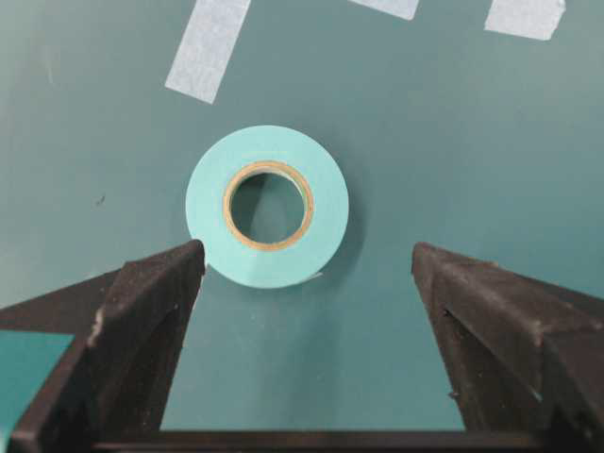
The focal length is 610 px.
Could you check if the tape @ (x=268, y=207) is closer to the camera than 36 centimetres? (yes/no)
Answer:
yes
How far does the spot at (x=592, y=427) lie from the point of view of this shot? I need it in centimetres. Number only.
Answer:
7.8
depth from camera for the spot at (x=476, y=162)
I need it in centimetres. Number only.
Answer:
22.0
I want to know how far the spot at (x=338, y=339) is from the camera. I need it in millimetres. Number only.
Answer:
213
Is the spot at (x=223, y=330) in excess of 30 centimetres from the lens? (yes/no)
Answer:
no
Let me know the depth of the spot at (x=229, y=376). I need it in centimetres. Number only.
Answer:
21.0
